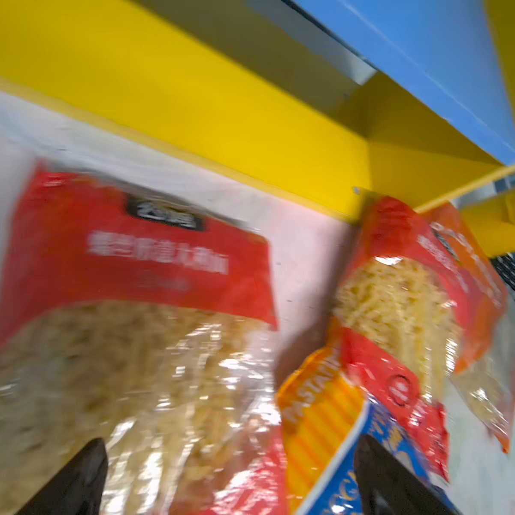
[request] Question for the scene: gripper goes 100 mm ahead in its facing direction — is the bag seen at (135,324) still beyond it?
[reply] no
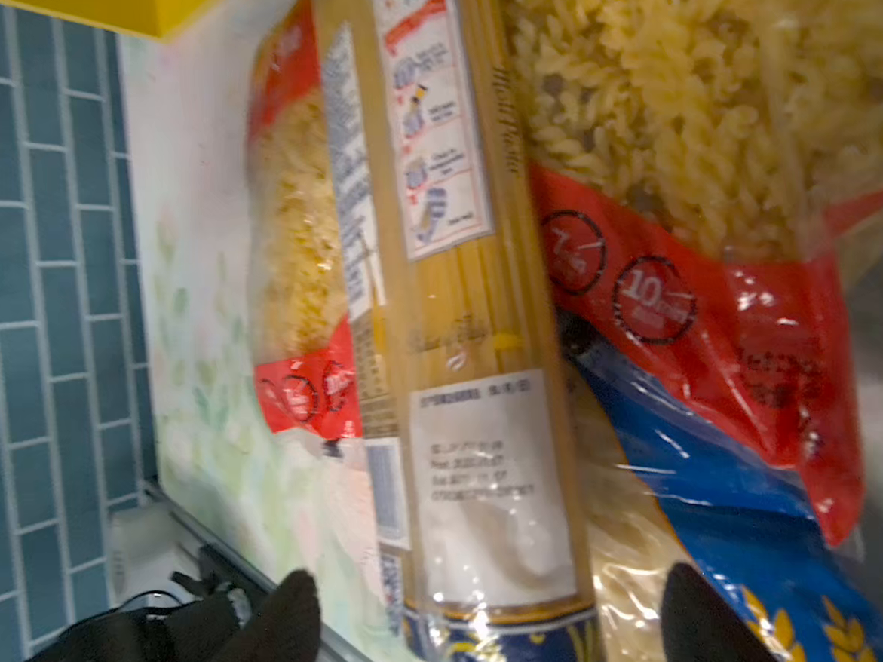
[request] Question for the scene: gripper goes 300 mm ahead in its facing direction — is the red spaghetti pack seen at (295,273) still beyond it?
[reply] no
